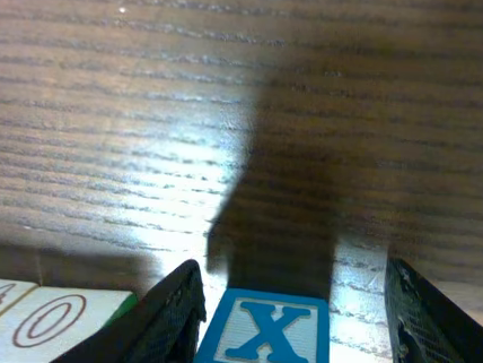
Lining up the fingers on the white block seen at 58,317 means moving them 6 cm to the left and 1 cm down.
